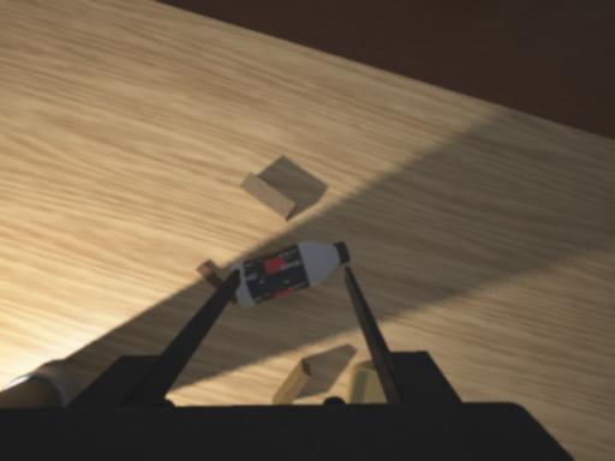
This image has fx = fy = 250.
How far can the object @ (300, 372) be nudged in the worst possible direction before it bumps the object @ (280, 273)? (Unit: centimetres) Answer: 9.3
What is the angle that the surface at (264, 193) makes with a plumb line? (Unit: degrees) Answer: 89
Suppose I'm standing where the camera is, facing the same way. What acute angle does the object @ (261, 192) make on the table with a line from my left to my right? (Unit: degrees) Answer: 35
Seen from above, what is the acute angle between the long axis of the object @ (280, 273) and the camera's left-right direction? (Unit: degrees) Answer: 17
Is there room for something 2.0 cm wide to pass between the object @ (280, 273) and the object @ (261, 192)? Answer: Yes.
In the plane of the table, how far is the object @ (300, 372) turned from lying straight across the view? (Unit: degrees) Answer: 52
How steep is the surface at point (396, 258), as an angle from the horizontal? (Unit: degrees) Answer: 0
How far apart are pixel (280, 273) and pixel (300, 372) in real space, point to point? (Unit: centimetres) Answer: 12.9
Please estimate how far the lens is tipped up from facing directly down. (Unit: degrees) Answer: 6
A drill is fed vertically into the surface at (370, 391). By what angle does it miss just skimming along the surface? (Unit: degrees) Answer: 90
